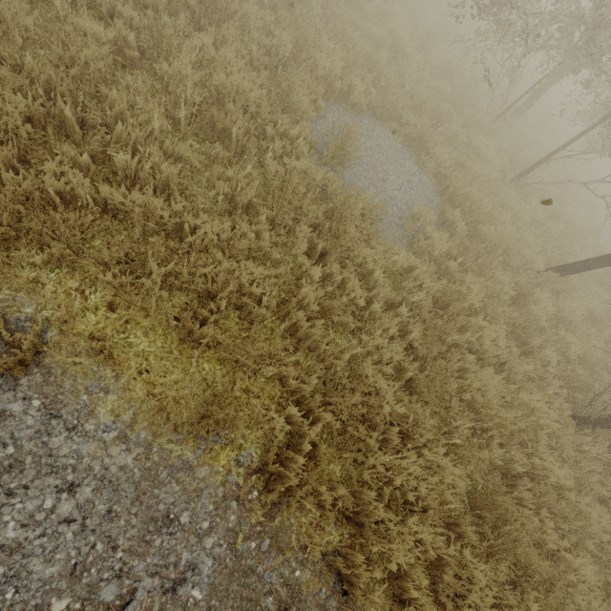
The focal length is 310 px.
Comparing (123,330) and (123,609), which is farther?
(123,330)

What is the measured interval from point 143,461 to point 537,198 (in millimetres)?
11387

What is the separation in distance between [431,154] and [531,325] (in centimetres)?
469

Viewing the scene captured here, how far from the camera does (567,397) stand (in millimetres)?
5750

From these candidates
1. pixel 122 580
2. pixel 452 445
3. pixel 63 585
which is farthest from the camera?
pixel 452 445

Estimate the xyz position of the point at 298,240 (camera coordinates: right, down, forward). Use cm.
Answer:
(-9, -78, 366)

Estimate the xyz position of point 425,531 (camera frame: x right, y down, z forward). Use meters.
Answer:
(1.18, 2.23, 3.02)

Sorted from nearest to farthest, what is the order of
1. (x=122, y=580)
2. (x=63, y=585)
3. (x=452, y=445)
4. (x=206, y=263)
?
(x=63, y=585)
(x=122, y=580)
(x=206, y=263)
(x=452, y=445)

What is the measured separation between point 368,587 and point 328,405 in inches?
64.0

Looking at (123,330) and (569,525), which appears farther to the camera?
(569,525)

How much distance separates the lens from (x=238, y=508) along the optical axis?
2.54 metres

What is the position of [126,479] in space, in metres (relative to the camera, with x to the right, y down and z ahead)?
(-1.32, 1.28, 2.25)

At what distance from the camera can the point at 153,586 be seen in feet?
6.88

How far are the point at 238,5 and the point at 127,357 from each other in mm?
5551

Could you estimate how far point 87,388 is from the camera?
235 centimetres

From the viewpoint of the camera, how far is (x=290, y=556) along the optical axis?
2592 millimetres

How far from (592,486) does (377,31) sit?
34.6 ft

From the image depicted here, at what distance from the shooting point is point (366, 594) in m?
2.72

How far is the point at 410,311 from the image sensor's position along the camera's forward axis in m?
4.61

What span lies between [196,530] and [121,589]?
0.52 metres

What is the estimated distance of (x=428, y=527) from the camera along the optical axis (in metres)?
3.04

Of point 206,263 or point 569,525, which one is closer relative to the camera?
point 206,263

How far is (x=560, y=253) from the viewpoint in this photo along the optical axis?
28.9 ft
